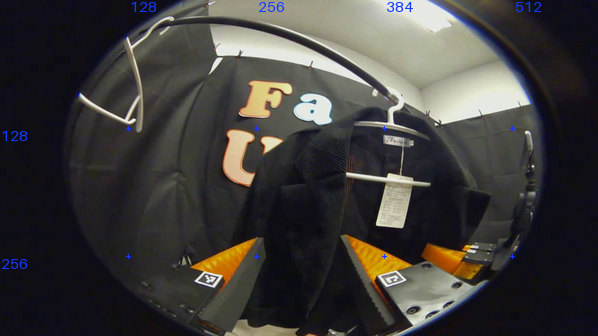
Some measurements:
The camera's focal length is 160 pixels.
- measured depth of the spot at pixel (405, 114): 22.6 cm
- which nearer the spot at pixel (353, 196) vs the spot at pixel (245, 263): the spot at pixel (245, 263)
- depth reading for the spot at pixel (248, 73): 88.4 cm
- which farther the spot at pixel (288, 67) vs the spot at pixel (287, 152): the spot at pixel (288, 67)
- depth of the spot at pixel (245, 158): 77.0 cm
